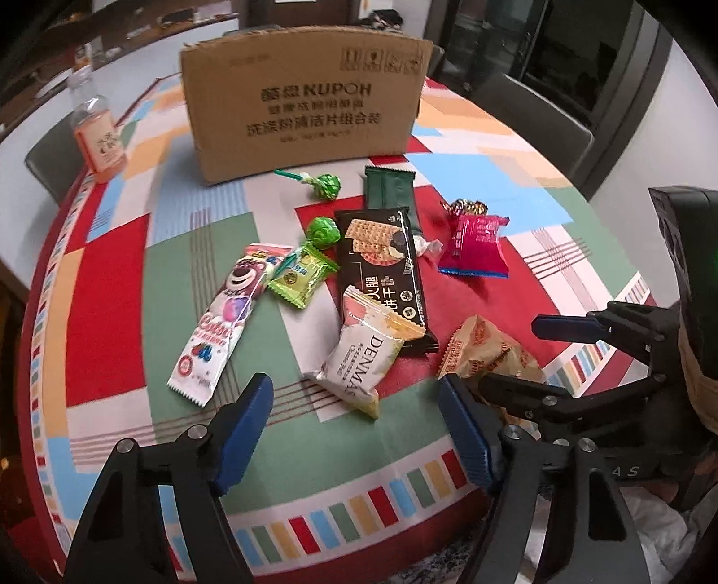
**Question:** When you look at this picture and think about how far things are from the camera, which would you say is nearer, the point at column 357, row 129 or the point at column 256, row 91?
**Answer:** the point at column 256, row 91

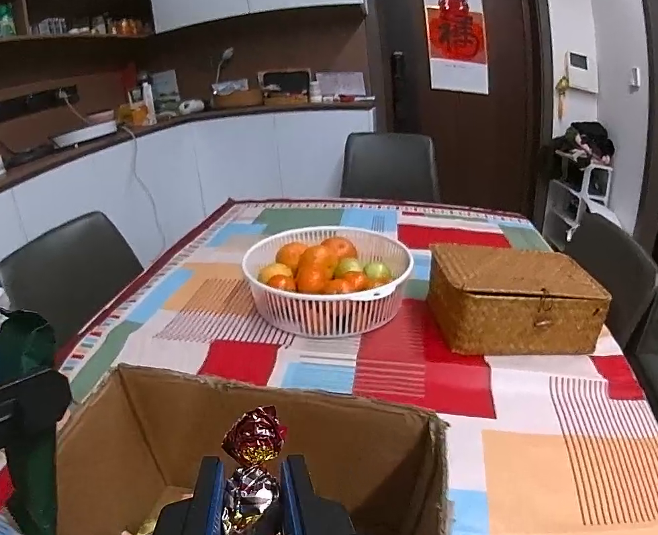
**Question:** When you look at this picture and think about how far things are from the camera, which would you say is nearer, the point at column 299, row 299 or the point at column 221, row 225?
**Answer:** the point at column 299, row 299

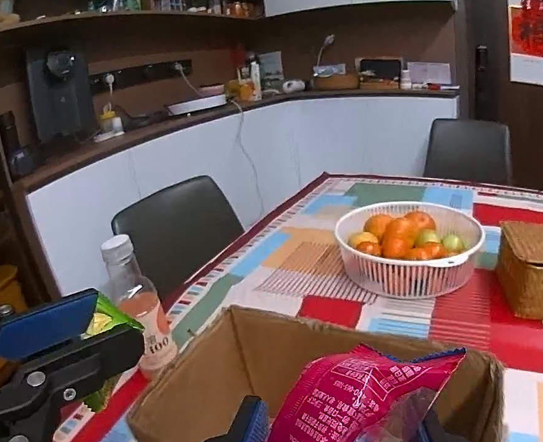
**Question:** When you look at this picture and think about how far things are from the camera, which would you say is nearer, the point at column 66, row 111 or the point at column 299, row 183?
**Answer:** the point at column 66, row 111

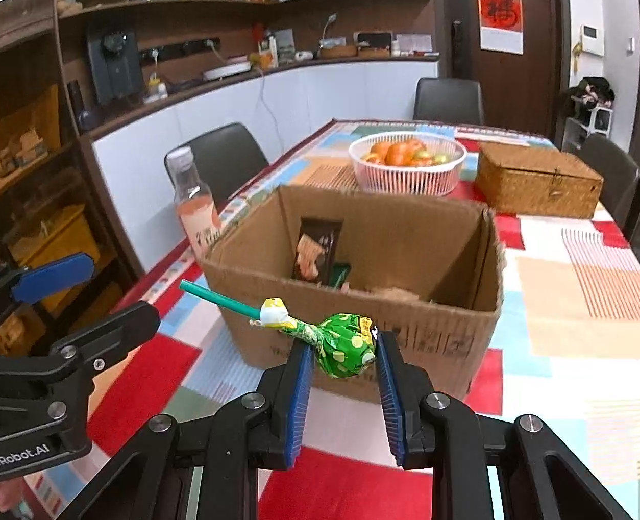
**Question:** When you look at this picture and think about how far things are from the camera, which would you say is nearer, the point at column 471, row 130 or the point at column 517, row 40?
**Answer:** the point at column 471, row 130

